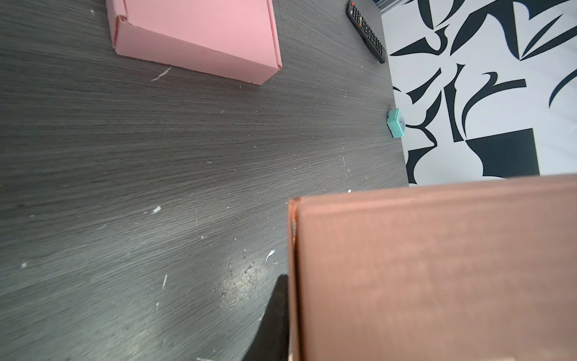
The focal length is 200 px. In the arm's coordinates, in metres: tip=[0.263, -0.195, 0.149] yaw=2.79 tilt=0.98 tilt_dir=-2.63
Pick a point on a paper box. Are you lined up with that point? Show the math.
Paper box: at (436, 271)
Spot straight below the gripper: (191, 255)
Error right in the image ~ -0.003 m
Error up in the image ~ 0.016 m, after correcting for the viewing angle (in raw pixels, the point is below the landing spot)
Image right, in the arm's axes = (cos(yaw), sin(yaw)) = (cos(2.79), sin(2.79)) = (-0.939, 0.344)
Image up, in the arm's axes = (-sin(yaw), cos(yaw)) = (-0.344, -0.939)
Move = error right * image right + error up * image up = -0.003 * (-0.939, 0.344) + 0.016 * (-0.344, -0.939) = (-0.003, -0.016) m
Target = tip + move = (0.263, -0.195) + (-0.003, -0.016) = (0.260, -0.211) m
Distance to move = sqrt((-0.003)**2 + (-0.016)**2) = 0.016 m
Lined up (within 0.02 m)? 0.016 < 0.02, so yes
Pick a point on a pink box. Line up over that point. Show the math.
Pink box: at (199, 34)
Spot straight below the gripper: (191, 255)
Error right in the image ~ -0.027 m, after correcting for the viewing angle (in raw pixels, the point is right of the landing spot)
Error up in the image ~ 0.178 m
Image right, in the arm's axes = (cos(yaw), sin(yaw)) = (cos(2.79), sin(2.79)) = (-0.939, 0.344)
Image up, in the arm's axes = (-sin(yaw), cos(yaw)) = (-0.344, -0.939)
Move = error right * image right + error up * image up = -0.027 * (-0.939, 0.344) + 0.178 * (-0.344, -0.939) = (-0.036, -0.176) m
Target = tip + move = (0.263, -0.195) + (-0.036, -0.176) = (0.227, -0.371) m
Distance to move = sqrt((-0.036)**2 + (-0.176)**2) = 0.180 m
Lined up to begin with (within 0.02 m)? 0.180 >= 0.02, so no
